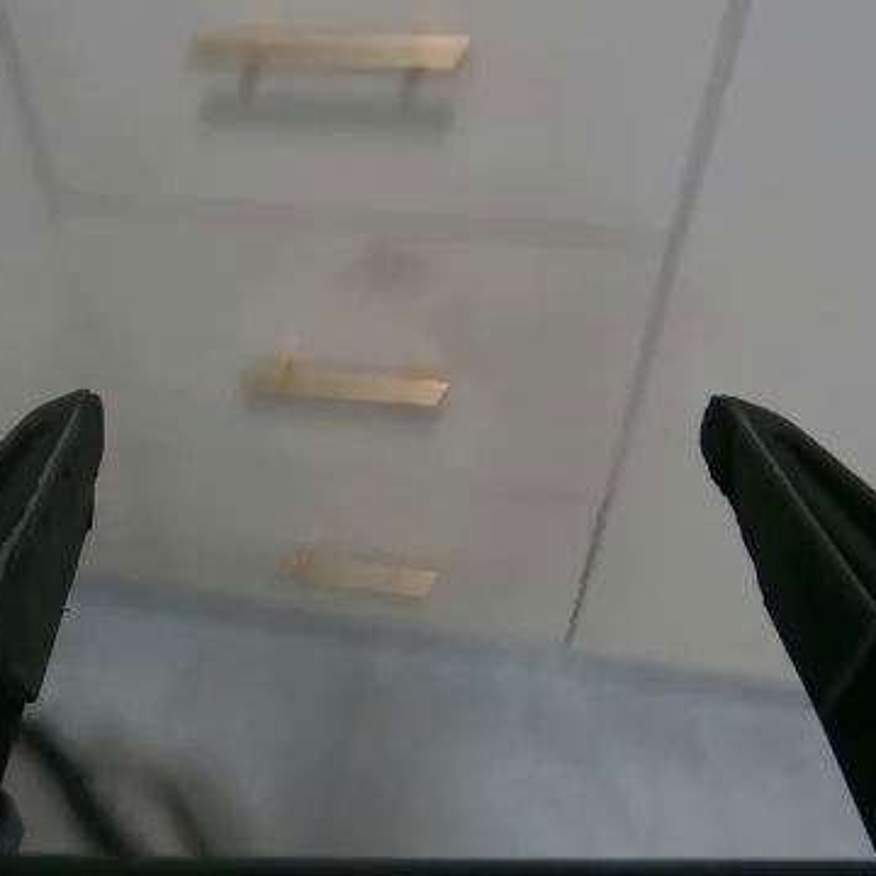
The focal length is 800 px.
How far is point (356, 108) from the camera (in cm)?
45.1
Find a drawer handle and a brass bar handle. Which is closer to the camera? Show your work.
Drawer handle: at (334, 573), depth ≈ 77.1 cm
Brass bar handle: at (419, 52), depth ≈ 41.7 cm
Compare the depths: 41.7 < 77.1
Answer: brass bar handle
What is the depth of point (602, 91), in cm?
41.8
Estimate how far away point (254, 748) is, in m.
0.80
